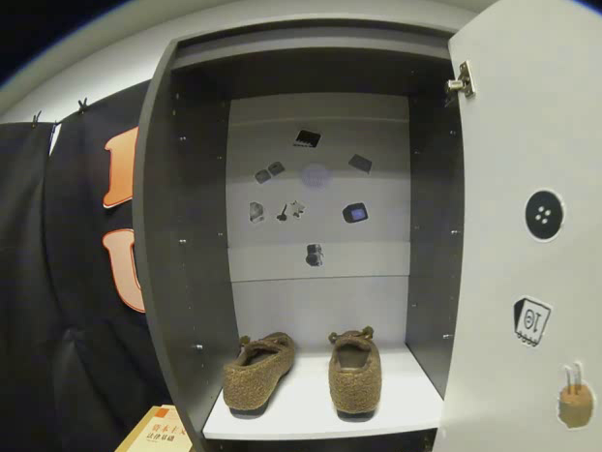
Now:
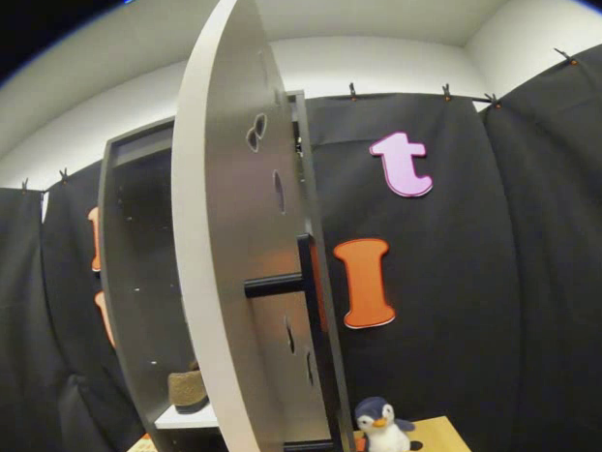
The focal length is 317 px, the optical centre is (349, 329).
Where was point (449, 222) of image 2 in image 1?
hidden
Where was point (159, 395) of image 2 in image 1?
[200, 382]
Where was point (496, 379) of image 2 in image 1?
hidden
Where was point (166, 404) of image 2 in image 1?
[213, 397]
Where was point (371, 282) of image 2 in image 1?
hidden
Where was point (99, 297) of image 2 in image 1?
[110, 239]
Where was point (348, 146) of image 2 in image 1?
hidden
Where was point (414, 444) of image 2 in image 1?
hidden
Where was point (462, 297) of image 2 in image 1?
hidden
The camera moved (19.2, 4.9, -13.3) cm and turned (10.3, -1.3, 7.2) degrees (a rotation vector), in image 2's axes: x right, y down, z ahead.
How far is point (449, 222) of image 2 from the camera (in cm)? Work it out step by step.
Match in image 1: hidden, so can't triangulate
Estimated depth ≈ 90.0 cm
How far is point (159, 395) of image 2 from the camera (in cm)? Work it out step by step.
Match in image 1: (200, 382)
Lens distortion: too large to triangulate
Estimated depth ≈ 54.4 cm
